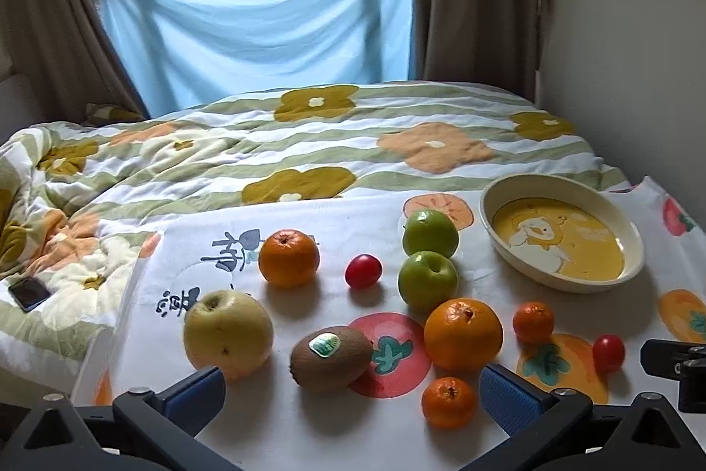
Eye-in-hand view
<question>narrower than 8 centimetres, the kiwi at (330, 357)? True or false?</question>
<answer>true</answer>
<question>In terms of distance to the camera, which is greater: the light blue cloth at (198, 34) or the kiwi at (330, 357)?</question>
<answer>the light blue cloth</answer>
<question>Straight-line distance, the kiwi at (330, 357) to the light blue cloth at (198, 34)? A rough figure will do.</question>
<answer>163 centimetres</answer>
